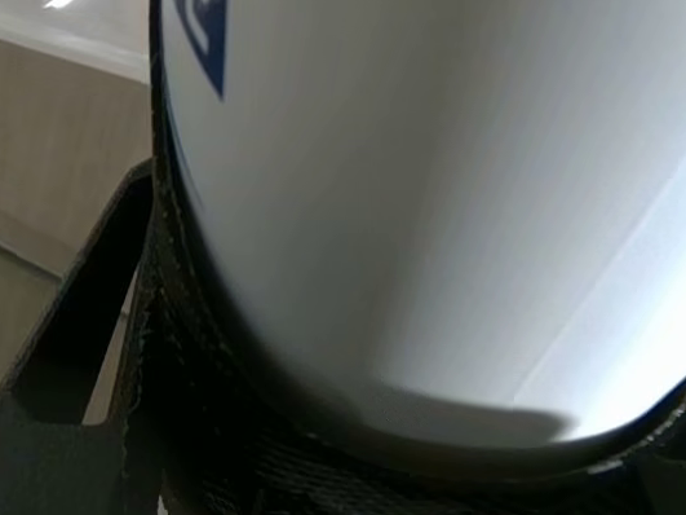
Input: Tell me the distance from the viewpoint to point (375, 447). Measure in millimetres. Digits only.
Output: 75
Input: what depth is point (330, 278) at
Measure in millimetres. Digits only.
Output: 64
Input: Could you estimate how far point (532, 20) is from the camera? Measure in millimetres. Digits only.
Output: 50
